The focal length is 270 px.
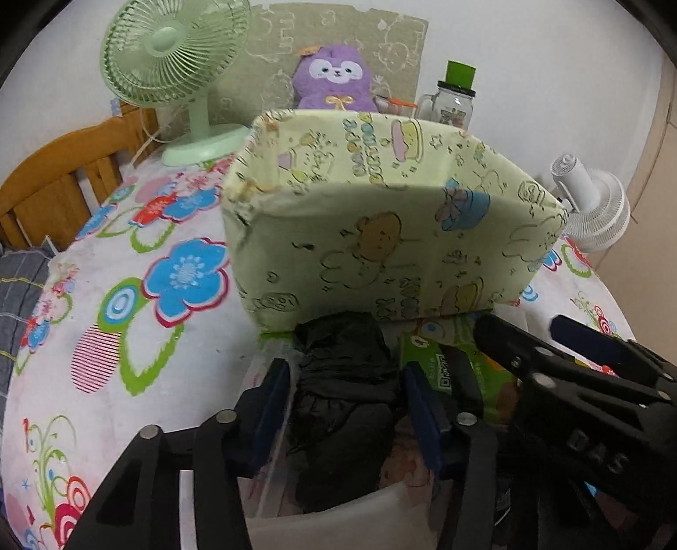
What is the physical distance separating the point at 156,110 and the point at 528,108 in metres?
0.89

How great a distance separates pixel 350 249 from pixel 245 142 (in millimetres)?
90

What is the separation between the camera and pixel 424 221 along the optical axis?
10.7 centimetres

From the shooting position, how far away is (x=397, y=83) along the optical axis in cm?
45.7

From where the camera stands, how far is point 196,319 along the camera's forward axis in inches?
6.51

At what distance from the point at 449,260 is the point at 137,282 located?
9.22 inches

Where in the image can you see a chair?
[56, 178]

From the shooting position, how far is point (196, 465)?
49mm

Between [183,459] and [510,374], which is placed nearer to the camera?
[183,459]

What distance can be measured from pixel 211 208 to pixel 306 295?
0.20 m

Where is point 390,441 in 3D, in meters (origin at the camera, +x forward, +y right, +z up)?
(0.092, 0.021, -0.066)

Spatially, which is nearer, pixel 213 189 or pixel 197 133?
pixel 213 189

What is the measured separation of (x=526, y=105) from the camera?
47.2 centimetres

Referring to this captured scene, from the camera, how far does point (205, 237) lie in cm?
22.6

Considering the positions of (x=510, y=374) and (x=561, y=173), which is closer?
(x=510, y=374)

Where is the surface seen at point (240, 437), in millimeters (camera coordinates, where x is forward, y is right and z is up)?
(66, -29, -47)

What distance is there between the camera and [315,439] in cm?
8.7

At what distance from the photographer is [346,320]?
0.13m
